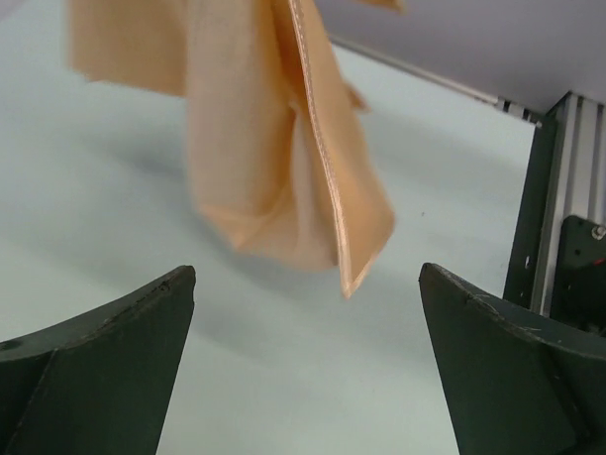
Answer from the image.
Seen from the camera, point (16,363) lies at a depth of 6.1cm.
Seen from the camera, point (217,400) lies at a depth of 34.1cm.
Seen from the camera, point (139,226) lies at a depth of 40.2cm.
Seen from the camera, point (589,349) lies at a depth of 7.2cm.
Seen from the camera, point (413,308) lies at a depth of 39.6cm.
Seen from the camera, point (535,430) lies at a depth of 7.4cm.
